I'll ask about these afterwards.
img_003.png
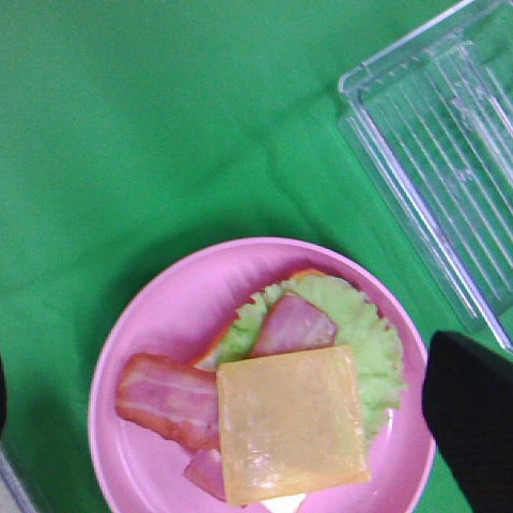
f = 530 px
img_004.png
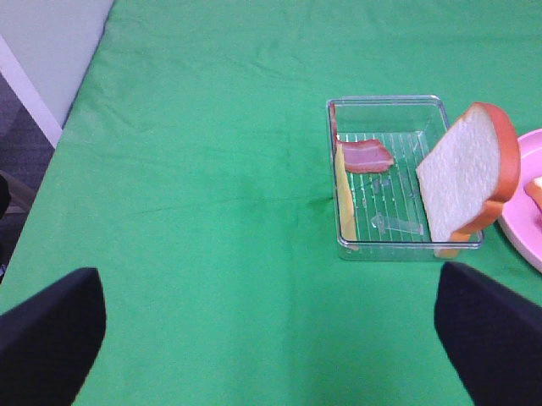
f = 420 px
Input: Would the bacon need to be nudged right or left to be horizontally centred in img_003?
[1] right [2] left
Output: 1
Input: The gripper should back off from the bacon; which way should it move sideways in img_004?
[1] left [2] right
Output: 1
